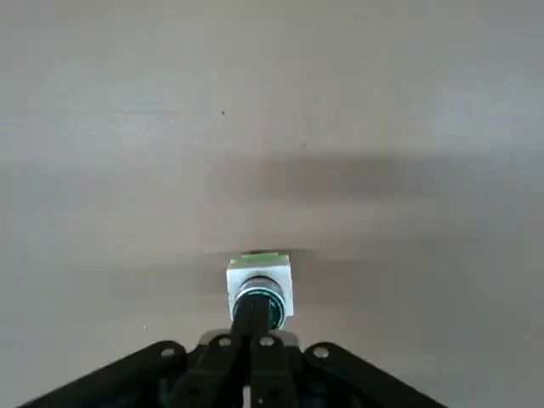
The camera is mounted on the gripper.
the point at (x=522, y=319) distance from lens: 23.9 centimetres
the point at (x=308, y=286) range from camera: 23.2 centimetres
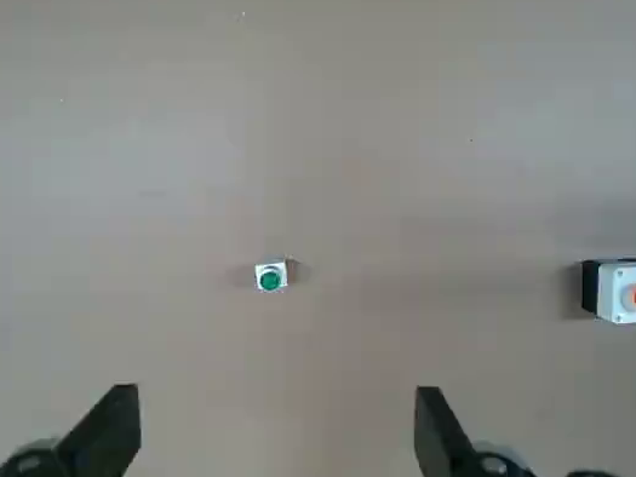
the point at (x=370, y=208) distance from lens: 62.5 centimetres
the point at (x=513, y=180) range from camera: 63.0 centimetres
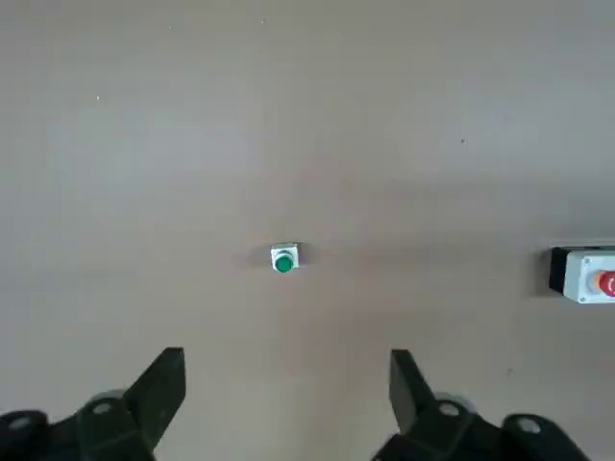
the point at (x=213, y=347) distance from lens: 59.9 centimetres
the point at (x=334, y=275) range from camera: 58.3 centimetres
